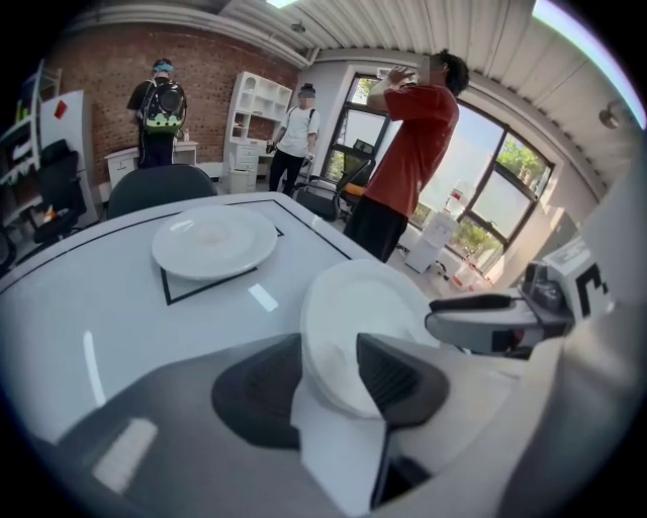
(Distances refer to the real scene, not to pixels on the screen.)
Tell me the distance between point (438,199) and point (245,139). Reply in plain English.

Roughly 3.35 metres.

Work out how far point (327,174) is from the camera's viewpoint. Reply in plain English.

It's roughly 2.94 metres from the lens.

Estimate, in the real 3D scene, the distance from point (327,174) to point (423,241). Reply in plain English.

roughly 2.28 metres

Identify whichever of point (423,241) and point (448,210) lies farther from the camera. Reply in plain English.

It's point (423,241).

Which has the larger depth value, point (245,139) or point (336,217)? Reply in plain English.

Looks like point (245,139).

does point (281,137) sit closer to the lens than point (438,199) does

yes

